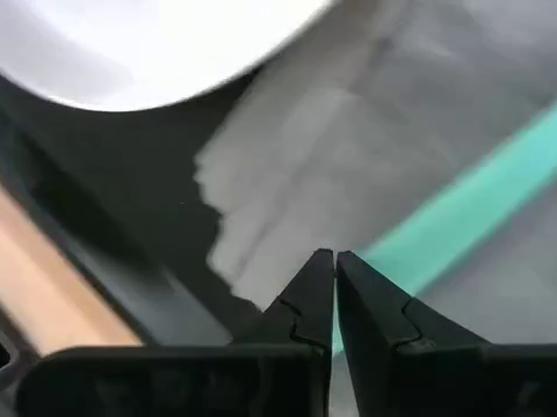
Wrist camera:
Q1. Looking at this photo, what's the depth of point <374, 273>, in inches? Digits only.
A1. 3.4

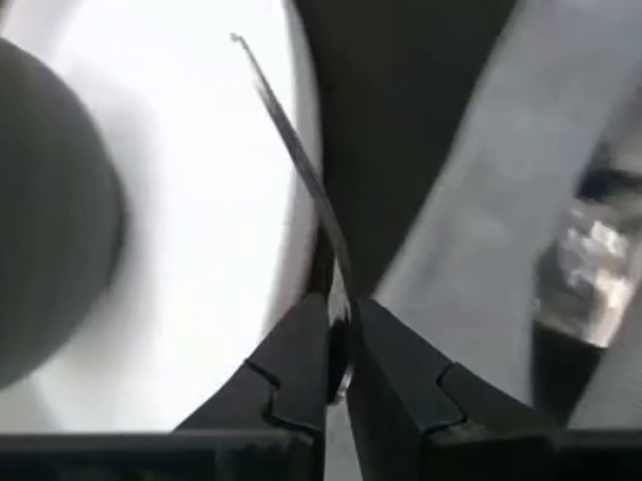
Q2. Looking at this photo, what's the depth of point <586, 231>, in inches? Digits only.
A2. 4.4

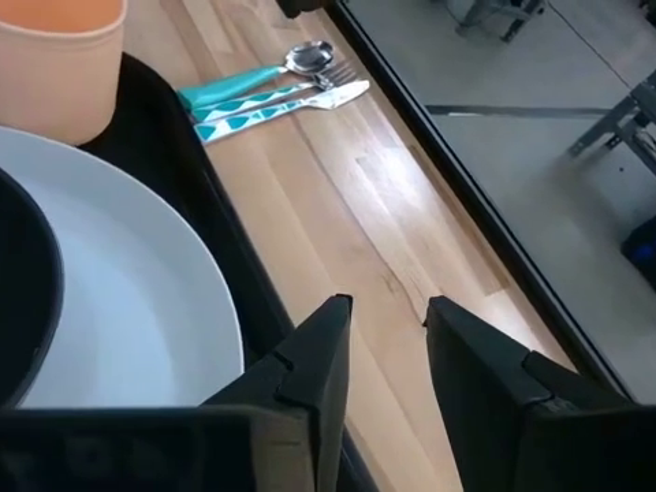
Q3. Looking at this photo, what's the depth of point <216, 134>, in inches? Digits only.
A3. 13.5

